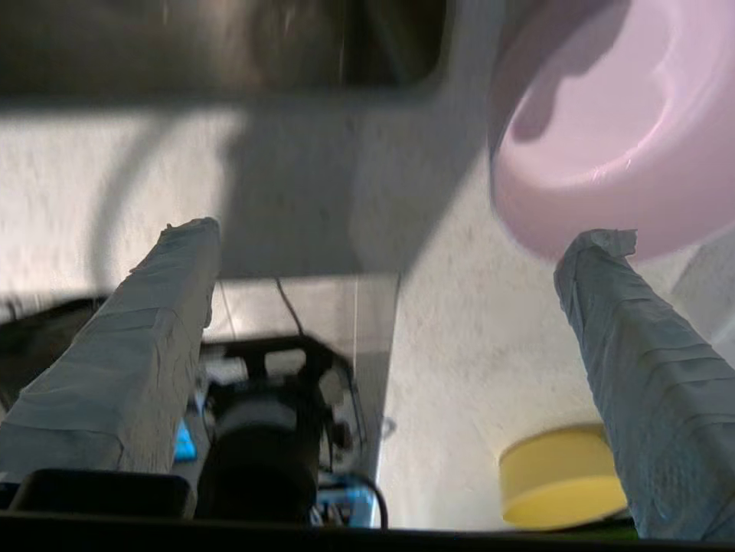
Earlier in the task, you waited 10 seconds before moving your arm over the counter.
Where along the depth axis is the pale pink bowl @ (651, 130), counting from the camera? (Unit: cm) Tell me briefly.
Roughly 22.2 cm.
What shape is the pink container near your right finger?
Round
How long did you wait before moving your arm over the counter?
You waited 10 seconds before moving your arm over the counter.
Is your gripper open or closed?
Open
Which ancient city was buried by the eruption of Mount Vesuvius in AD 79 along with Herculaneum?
Pompeii was buried along with Herculaneum by that eruption.
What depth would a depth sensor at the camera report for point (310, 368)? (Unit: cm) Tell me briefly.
40.6 cm, roughly.
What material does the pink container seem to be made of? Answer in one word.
Plastic
